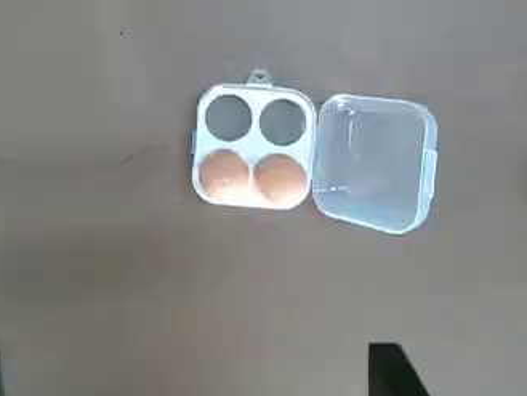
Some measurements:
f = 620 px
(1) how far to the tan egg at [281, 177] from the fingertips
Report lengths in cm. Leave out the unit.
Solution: 36.7
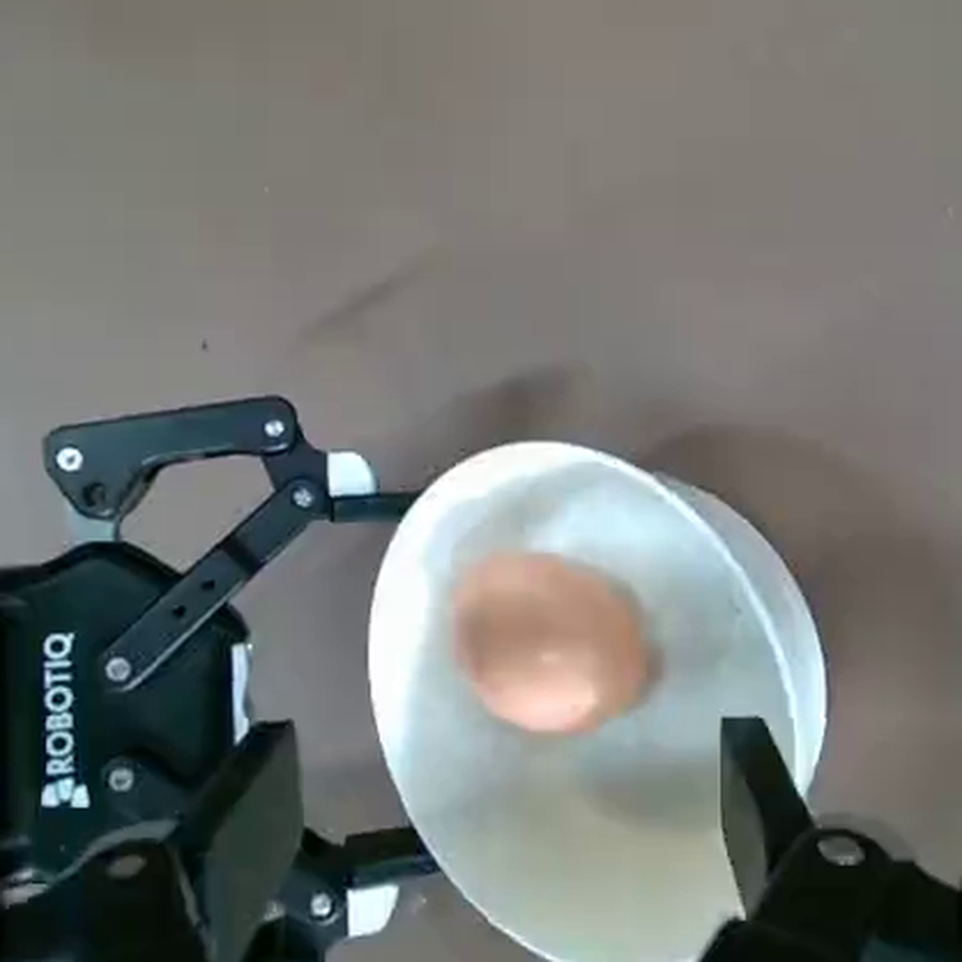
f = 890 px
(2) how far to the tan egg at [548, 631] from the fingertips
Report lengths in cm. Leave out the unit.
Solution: 5.9
